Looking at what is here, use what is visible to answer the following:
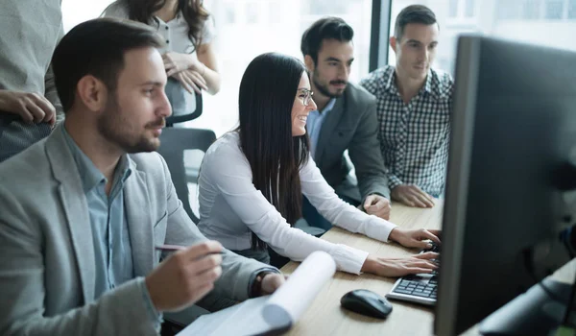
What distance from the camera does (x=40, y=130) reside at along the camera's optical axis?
1.13 meters

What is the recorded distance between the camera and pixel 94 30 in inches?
39.6

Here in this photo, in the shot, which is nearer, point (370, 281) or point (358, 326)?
point (358, 326)

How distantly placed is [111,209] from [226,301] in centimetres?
35

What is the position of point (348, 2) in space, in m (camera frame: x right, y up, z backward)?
(0.32, 0.88, -2.76)

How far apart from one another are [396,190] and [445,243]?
1.41m

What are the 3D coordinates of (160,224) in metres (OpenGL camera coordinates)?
(-0.29, -0.13, -1.19)

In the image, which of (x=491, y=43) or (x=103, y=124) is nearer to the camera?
(x=491, y=43)

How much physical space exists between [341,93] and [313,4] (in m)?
0.85

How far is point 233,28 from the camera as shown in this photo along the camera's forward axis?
3.09 meters

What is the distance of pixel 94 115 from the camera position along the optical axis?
1000 millimetres

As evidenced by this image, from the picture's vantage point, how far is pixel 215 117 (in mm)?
3262

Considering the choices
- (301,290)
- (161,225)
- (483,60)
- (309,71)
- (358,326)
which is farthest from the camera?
(309,71)

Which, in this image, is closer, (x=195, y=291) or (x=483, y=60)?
(x=483, y=60)

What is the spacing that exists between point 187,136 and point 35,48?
0.57 metres

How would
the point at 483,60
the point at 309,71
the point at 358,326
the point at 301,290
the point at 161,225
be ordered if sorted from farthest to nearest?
the point at 309,71 > the point at 161,225 > the point at 358,326 > the point at 301,290 > the point at 483,60

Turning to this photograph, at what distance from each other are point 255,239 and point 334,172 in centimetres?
83

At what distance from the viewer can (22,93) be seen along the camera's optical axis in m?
1.12

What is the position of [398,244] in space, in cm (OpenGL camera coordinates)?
(32, -22, -147)

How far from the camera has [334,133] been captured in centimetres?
226

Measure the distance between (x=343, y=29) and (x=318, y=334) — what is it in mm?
1583

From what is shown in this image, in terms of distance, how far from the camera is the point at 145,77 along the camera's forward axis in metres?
1.02

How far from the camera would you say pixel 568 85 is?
0.81 metres
